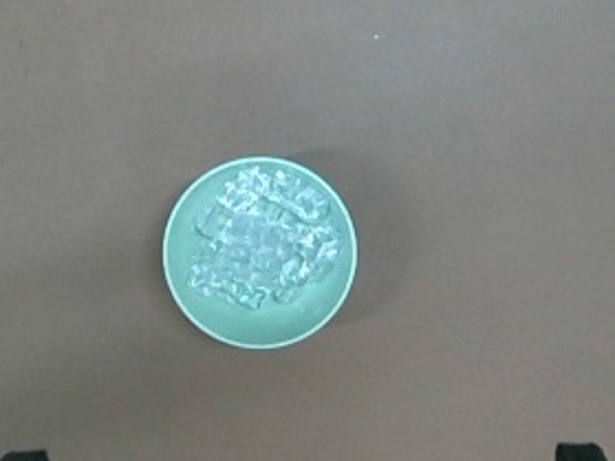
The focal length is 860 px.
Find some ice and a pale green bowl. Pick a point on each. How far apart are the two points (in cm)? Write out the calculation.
Ice: pixel (261, 252), depth ≈ 62.0 cm
Pale green bowl: pixel (188, 281), depth ≈ 61.2 cm
Offset across the image ≈ 5.5 cm
Depth offset = 62.0 - 61.2 = 0.8 cm
Straight-line distance = sqrt(offset across the image^2 + depth offset^2) = sqrt(5.5^2 + 0.8^2) = 5.6 cm
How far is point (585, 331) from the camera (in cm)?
65.8
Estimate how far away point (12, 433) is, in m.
0.643
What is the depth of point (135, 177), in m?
0.638
